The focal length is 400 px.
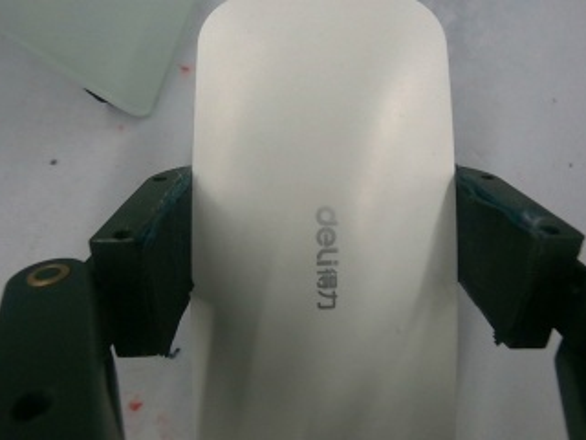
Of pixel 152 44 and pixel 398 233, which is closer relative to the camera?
pixel 398 233

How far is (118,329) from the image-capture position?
0.08 meters

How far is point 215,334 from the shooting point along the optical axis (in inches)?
4.00

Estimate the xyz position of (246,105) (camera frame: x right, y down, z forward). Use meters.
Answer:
(-0.012, -0.029, 0.100)

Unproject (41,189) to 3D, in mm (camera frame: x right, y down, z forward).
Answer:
(-100, -12, 158)

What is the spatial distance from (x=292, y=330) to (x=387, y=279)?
2.7 centimetres

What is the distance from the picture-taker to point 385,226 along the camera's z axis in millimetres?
98

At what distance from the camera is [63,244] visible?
15.3cm

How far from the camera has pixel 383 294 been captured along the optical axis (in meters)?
0.10

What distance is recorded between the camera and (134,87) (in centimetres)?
15.2

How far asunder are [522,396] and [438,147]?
0.09m

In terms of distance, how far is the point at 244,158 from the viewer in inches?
3.94

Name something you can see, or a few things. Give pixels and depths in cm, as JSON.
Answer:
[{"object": "white eraser", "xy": [323, 211], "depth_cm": 9.9}]

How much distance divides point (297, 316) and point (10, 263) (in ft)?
0.41

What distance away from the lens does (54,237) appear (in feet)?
0.50

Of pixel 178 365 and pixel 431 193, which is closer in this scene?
pixel 431 193

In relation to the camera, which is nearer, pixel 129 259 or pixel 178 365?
pixel 129 259

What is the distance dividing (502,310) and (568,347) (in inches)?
0.52
